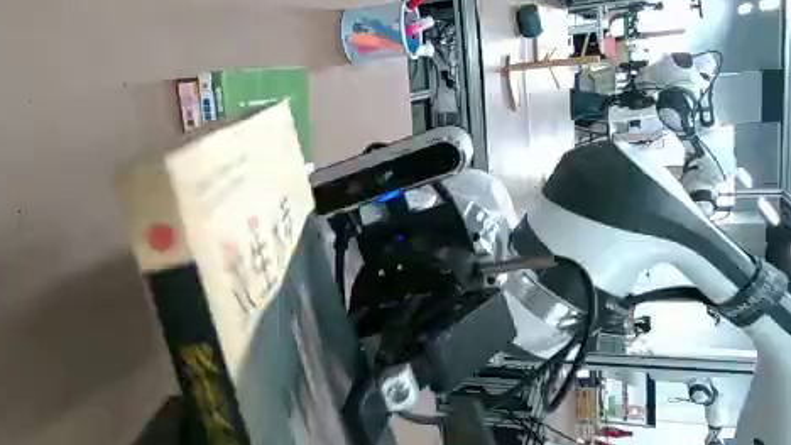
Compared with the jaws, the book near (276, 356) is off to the left.
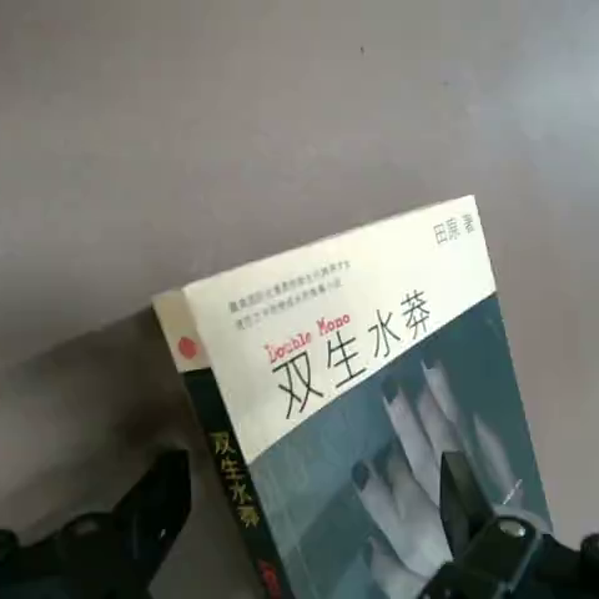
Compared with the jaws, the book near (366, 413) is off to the right.
